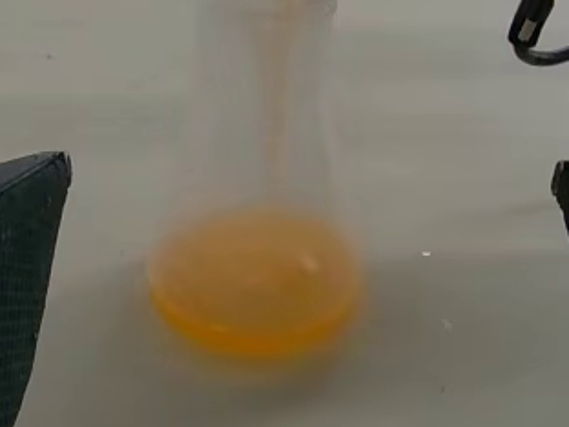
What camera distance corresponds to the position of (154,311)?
0.886ft

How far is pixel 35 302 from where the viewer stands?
3.47 inches

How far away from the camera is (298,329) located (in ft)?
0.866

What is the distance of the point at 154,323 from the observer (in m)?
0.265

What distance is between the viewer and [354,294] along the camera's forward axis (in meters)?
0.284

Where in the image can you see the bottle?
(261,154)

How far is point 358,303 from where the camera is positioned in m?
0.282

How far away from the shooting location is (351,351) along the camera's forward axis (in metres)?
0.262
